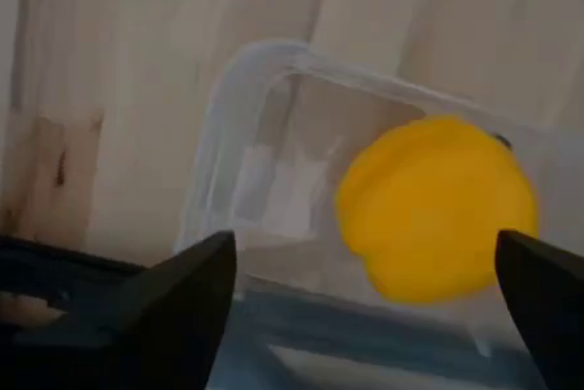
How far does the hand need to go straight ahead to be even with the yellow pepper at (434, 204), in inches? 2 in
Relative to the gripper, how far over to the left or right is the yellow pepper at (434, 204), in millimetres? 31 mm right
